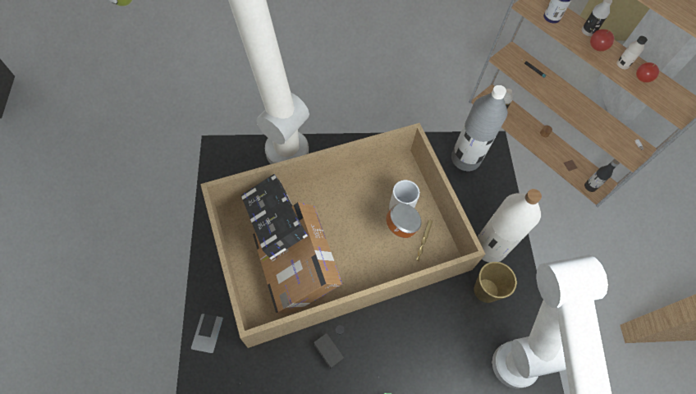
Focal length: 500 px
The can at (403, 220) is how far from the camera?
about 1.21 m

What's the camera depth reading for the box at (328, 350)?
about 1.17 m

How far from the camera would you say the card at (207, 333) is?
about 1.20 m

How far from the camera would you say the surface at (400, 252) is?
about 1.31 m

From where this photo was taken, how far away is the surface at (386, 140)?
about 1.35 m

